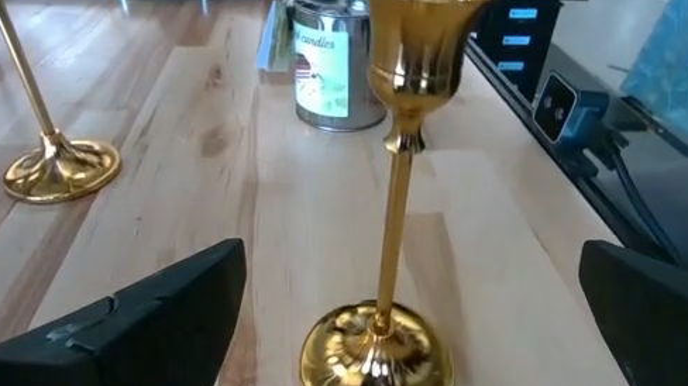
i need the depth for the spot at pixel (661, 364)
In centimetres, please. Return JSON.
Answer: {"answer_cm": 7.7}
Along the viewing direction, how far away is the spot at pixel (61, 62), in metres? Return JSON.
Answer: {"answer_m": 0.459}
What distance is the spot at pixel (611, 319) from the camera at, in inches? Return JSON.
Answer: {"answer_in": 3.6}
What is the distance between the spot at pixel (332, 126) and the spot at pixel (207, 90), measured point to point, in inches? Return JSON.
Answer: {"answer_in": 5.1}
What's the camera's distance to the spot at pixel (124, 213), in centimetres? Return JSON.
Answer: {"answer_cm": 28.2}
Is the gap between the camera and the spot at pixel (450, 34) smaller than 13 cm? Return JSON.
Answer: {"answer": true}
